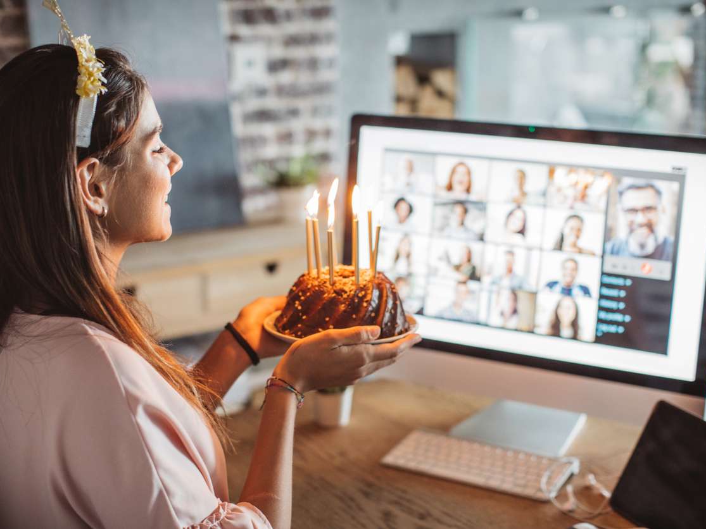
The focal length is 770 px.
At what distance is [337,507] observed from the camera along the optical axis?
116 cm

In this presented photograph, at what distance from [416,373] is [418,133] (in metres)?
0.43

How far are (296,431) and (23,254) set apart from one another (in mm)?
693

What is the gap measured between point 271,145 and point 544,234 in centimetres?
229

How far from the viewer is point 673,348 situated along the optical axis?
119 cm

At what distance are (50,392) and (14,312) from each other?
5.5 inches

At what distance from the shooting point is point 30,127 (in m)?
0.85

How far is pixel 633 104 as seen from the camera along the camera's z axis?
16.7 feet

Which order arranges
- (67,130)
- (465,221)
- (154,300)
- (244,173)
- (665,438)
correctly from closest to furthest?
(67,130) → (665,438) → (465,221) → (154,300) → (244,173)

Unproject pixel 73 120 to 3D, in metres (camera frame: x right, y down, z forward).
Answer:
(-0.31, -0.16, 0.86)

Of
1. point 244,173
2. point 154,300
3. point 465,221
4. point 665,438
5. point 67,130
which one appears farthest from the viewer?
point 244,173

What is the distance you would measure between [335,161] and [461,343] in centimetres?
241

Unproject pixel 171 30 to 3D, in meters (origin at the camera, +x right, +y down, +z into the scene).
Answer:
(-0.70, -0.91, 2.99)

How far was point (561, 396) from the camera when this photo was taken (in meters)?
1.28

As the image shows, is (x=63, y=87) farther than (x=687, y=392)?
No

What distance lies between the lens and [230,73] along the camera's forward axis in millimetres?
3230

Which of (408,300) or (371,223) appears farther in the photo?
(408,300)

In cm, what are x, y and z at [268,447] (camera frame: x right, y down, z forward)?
(-10, 23, 95)

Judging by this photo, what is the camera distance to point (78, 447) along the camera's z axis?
0.81 meters

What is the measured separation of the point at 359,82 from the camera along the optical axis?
3.72m

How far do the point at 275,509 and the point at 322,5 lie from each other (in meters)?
2.94

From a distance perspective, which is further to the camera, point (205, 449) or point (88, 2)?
point (88, 2)

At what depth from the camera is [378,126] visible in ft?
4.40
